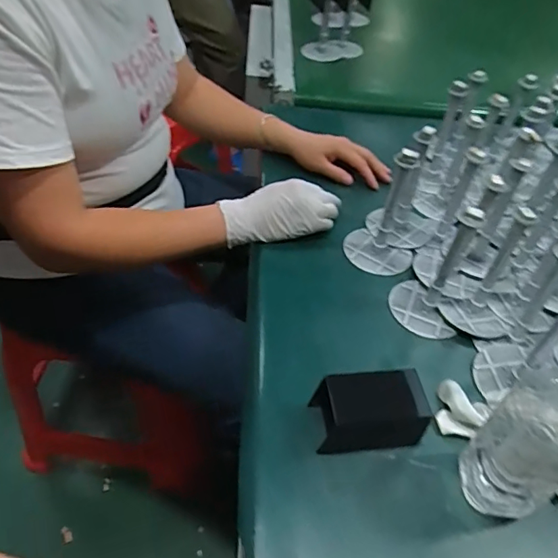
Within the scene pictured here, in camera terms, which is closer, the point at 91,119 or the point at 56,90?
the point at 56,90

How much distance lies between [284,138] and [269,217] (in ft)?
0.763

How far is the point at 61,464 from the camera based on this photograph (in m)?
1.206

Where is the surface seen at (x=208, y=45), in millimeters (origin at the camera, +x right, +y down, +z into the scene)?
(-245, -811, 1753)

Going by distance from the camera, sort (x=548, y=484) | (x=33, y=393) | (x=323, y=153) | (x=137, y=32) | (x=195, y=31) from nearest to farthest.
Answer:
(x=548, y=484), (x=137, y=32), (x=323, y=153), (x=33, y=393), (x=195, y=31)

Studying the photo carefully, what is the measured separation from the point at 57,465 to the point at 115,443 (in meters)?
0.209

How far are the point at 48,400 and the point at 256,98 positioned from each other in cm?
91.1

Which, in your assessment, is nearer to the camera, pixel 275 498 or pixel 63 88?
pixel 275 498

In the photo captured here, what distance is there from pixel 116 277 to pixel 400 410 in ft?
1.606

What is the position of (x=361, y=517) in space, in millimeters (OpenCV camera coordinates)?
(75, 217, 458)

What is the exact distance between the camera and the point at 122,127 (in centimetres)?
63.7

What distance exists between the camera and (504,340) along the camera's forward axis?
0.607 metres

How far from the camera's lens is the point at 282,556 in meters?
0.431

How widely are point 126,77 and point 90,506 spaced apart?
0.986 metres

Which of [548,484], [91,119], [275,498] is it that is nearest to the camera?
[548,484]

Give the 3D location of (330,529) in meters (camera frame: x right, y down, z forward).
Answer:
(0.046, 0.223, 0.449)

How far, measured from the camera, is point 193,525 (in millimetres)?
1097

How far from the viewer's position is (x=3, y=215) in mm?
577

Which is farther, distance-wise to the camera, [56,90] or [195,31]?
[195,31]

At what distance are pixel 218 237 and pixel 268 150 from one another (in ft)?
0.949

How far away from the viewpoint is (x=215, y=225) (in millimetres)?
656

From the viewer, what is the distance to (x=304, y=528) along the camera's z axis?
1.470ft

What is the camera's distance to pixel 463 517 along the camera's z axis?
18.24 inches
